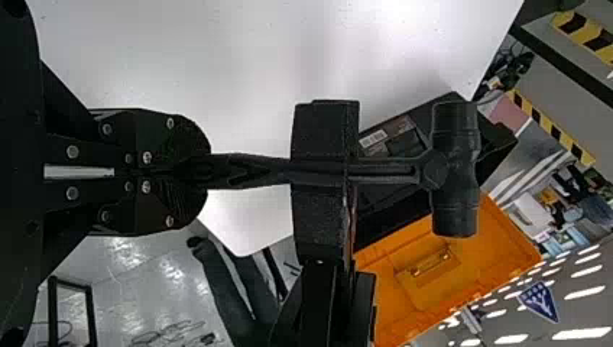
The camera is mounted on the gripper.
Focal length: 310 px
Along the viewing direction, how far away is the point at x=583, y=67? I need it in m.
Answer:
~1.919 m.
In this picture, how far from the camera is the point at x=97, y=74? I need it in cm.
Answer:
~28.0 cm.
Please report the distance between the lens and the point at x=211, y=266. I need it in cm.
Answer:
~207.7 cm.
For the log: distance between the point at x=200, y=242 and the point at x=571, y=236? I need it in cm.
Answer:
~815.4 cm.
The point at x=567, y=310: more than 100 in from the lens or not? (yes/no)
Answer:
Yes.
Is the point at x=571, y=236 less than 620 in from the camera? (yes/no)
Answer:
Yes.
